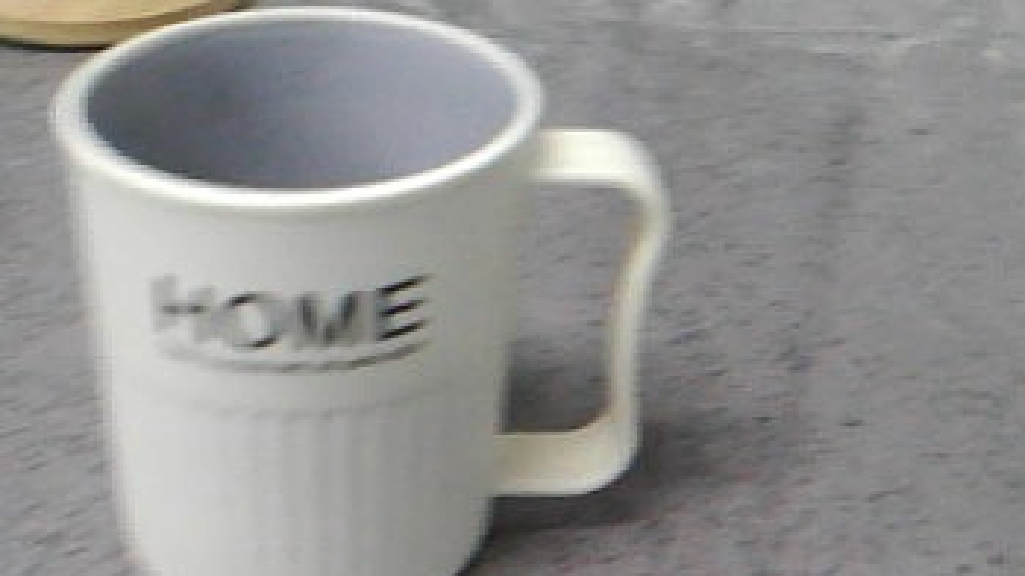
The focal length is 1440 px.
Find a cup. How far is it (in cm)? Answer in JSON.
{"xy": [301, 465], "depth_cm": 25.5}
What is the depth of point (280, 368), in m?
0.242
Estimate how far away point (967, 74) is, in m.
0.517
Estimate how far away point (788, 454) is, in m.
0.332
